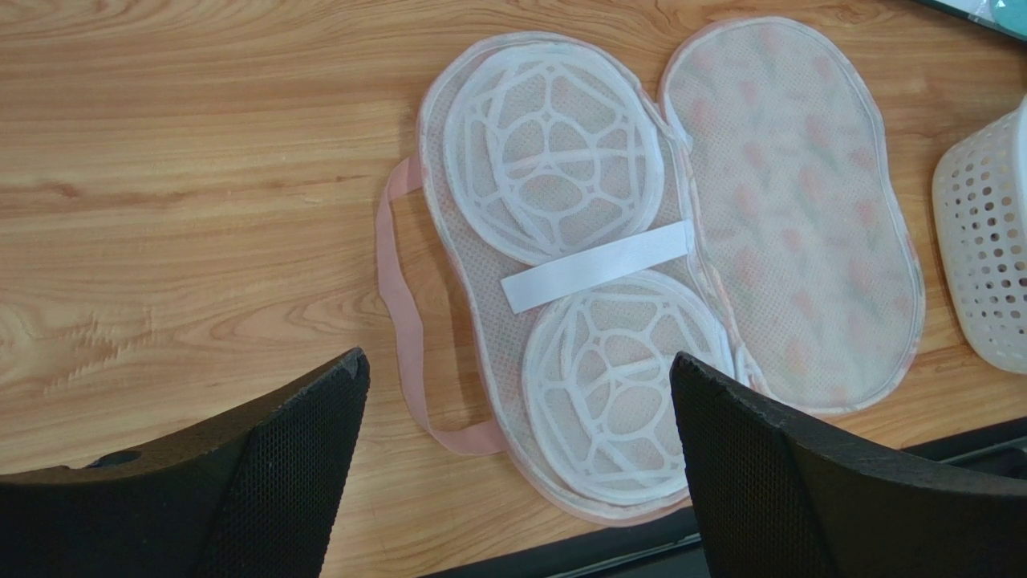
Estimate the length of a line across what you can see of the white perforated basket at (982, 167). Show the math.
Physical size ≈ 17.5 cm
Edge pixels: (980, 130), (980, 355)
Size in the image = 355 − 130 = 225 px
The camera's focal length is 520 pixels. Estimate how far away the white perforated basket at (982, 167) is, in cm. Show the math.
Distance = focal length × physical size ÷ size in the image = 520 × 17.5 ÷ 225 = 40.4 cm
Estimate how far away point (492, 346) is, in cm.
31.9
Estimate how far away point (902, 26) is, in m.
0.45
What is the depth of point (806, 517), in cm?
7.7
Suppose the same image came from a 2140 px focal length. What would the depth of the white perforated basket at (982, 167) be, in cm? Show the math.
Distance = focal length × physical size ÷ size in the image = 2140 × 17.5 ÷ 225 = 166.4 cm
